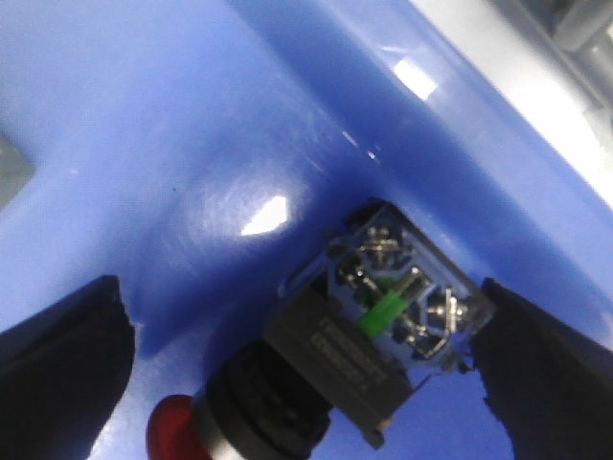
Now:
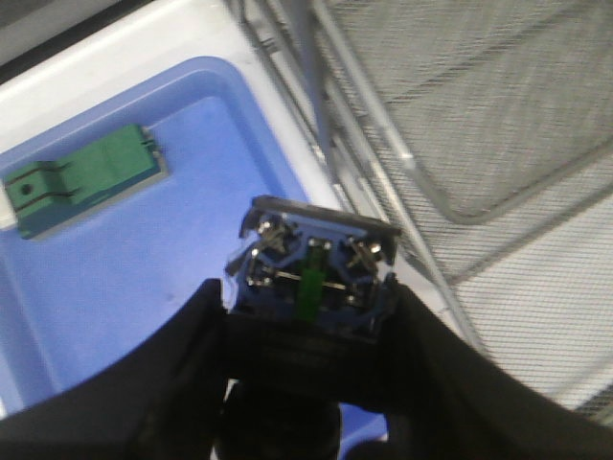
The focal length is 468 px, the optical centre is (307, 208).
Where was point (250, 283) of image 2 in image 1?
moved
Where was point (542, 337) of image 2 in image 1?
out of view
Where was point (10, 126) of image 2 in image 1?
out of view
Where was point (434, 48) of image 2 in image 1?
out of view
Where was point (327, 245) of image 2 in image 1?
moved
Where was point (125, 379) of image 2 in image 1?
on the gripper
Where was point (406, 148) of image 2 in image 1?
out of view
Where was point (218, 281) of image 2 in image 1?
on the gripper
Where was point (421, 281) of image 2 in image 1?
out of view
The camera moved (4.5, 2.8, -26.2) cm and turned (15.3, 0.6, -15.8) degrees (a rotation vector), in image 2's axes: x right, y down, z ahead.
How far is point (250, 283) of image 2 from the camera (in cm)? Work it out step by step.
In image 1: it moved, so can't triangulate
Depth by eye ≈ 10.8 cm
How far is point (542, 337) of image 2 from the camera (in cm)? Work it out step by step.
In image 1: out of view, so can't triangulate
Depth by eye ≈ 36.6 cm
